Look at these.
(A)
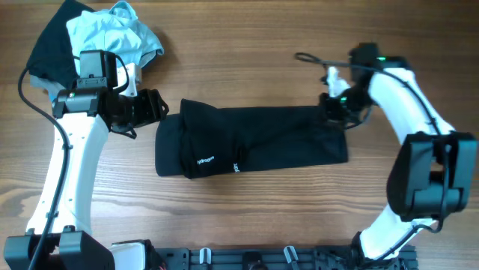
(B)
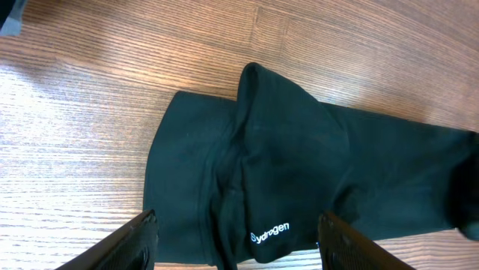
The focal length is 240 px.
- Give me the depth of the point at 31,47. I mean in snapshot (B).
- 0.188 metres
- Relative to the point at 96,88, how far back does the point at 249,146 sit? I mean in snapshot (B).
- 0.046 metres
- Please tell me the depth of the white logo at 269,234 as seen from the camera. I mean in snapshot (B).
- 0.269 metres
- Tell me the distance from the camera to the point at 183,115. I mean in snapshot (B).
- 0.233 metres
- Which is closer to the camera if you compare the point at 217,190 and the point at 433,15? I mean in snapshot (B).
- The point at 217,190
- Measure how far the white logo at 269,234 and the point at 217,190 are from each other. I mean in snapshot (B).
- 0.079 metres
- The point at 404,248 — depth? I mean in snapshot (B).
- 0.384 metres
